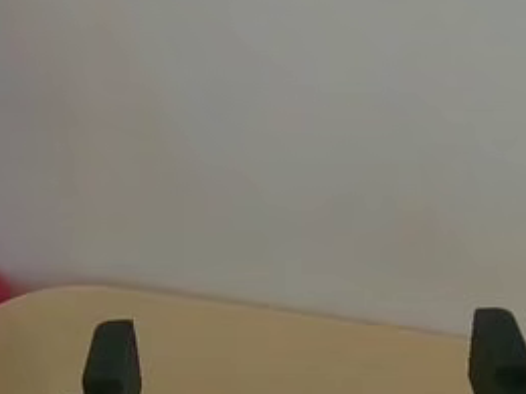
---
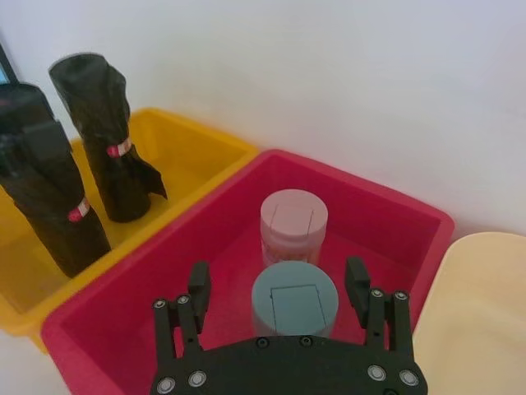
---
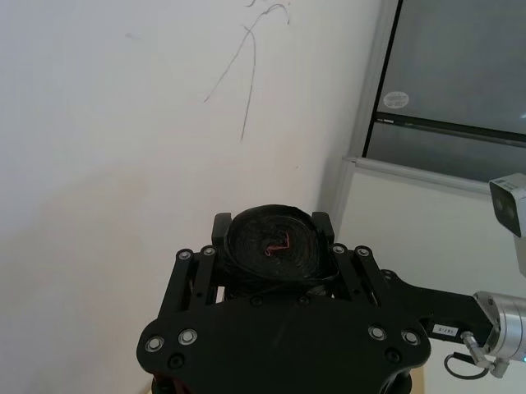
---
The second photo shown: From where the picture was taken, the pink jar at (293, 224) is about 23 centimeters away.
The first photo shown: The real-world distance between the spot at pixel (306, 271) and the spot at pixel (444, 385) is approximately 7 centimeters.
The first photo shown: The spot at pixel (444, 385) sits 33 centimeters from the camera.
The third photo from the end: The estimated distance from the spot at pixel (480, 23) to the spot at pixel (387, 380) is 16 centimeters.
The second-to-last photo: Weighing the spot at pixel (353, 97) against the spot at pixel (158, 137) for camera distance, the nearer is the spot at pixel (353, 97).
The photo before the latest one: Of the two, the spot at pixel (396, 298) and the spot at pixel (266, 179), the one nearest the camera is the spot at pixel (396, 298).
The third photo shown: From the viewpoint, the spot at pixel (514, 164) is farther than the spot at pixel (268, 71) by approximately 67 centimeters.
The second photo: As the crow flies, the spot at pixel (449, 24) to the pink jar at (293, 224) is 16 centimeters.
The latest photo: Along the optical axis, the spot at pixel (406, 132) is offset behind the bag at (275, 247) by 103 centimeters.
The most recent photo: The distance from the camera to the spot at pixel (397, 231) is 106 centimeters.
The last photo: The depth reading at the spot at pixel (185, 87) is 27 centimeters.
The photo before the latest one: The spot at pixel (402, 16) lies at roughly 21 centimeters from the camera.
